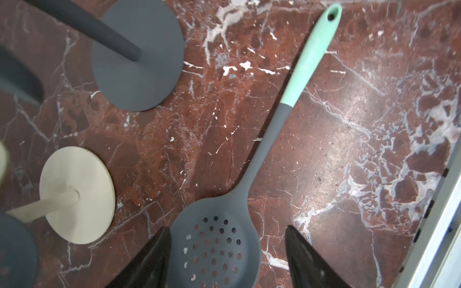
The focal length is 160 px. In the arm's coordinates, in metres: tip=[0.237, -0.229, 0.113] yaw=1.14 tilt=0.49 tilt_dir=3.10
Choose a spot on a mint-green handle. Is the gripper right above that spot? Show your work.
Mint-green handle: at (325, 27)
Where the gripper would land: (246, 187)
Error right in the image ≈ 0.082 m
Error up in the image ≈ 0.160 m
Image right, in the arm's axes = (cos(yaw), sin(yaw)) = (cos(1.14), sin(1.14)) = (0.418, 0.909)
Image up, in the arm's axes = (-sin(yaw), cos(yaw)) = (-0.909, 0.418)
Move = error right · image right + error up · image up = 0.082 · (0.418, 0.909) + 0.160 · (-0.909, 0.418) = (-0.111, 0.141) m
Goal = tip + move = (0.237, -0.229) + (-0.111, 0.141) = (0.126, -0.088) m
Distance to move = √((-0.111)² + 0.141²) = 0.179 m
Lined up (within 0.02 m)? 0.179 ≥ 0.02, so no
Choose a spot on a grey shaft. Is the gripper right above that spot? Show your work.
Grey shaft: at (284, 109)
Where the gripper would land: (246, 187)
Error right in the image ≈ 0.041 m
Error up in the image ≈ 0.083 m
Image right, in the arm's axes = (cos(yaw), sin(yaw)) = (cos(1.14), sin(1.14)) = (0.418, 0.909)
Image up, in the arm's axes = (-sin(yaw), cos(yaw)) = (-0.909, 0.418)
Move = error right · image right + error up · image up = 0.041 · (0.418, 0.909) + 0.083 · (-0.909, 0.418) = (-0.058, 0.072) m
Goal = tip + move = (0.237, -0.229) + (-0.058, 0.072) = (0.179, -0.157) m
Distance to move = √((-0.058)² + 0.072²) = 0.092 m
Lined up (within 0.02 m)? 0.092 ≥ 0.02, so no
